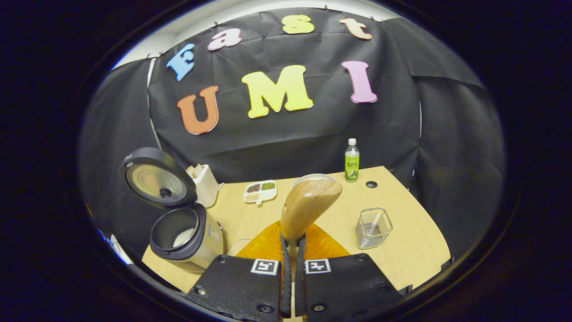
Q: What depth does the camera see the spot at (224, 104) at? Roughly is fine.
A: About 69 cm.
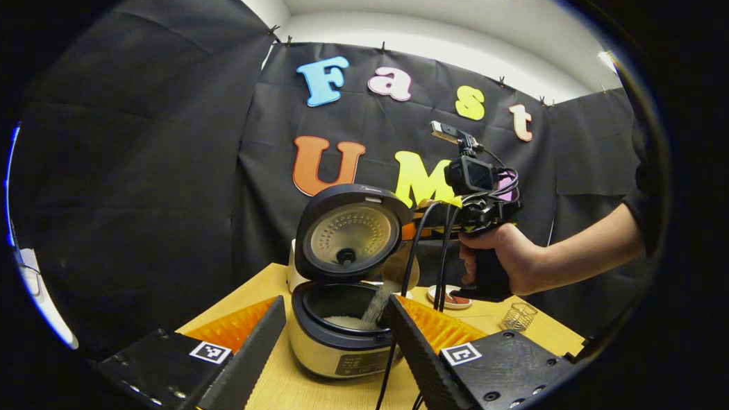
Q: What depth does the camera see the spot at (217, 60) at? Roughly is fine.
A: About 57 cm.
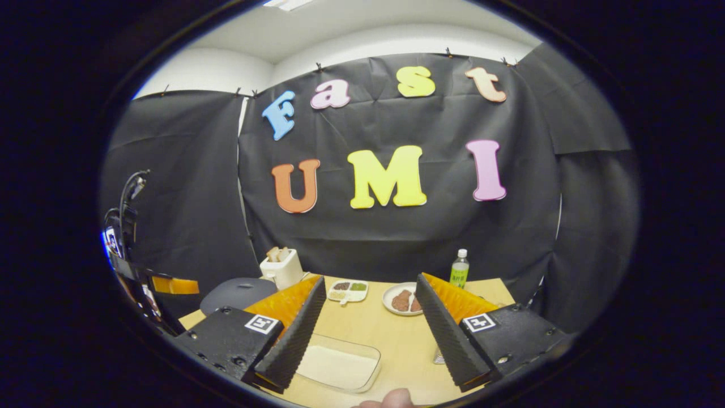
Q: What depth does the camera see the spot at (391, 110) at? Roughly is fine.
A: About 77 cm.
